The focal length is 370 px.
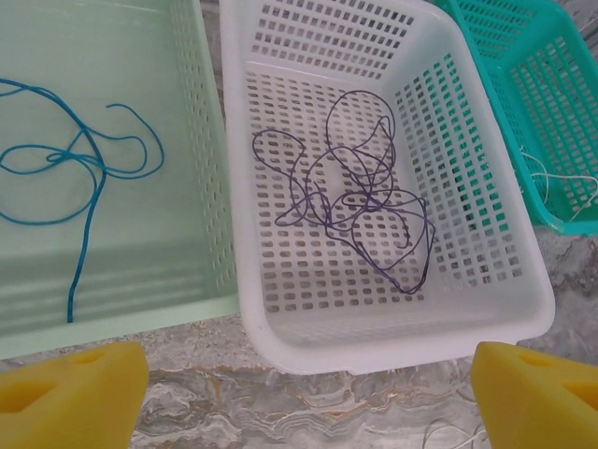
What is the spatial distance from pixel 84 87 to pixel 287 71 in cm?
20.2

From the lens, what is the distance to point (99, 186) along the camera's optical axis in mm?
289

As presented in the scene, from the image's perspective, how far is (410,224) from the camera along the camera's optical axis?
0.400 m

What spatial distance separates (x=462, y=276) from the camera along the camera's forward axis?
1.170 feet

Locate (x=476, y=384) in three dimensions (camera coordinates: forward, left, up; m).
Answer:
(0.093, -0.044, -0.041)

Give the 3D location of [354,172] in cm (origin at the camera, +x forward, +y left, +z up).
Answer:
(39.5, -5.5, 5.6)

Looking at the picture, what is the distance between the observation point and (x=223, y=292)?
27.1 centimetres

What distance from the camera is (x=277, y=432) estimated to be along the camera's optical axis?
281 millimetres

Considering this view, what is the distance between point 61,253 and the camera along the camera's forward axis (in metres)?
0.264

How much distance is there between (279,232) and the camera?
33.8 cm

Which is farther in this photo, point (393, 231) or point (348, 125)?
point (348, 125)

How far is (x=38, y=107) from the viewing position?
29.3cm

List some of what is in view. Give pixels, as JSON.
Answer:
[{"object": "sorted blue cable", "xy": [101, 180]}, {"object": "purple cables", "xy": [350, 196]}]

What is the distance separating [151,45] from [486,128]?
1.101 feet

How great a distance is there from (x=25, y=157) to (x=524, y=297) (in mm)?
415

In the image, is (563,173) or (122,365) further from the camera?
(563,173)

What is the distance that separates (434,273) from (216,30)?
347 mm

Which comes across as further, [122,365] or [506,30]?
[506,30]
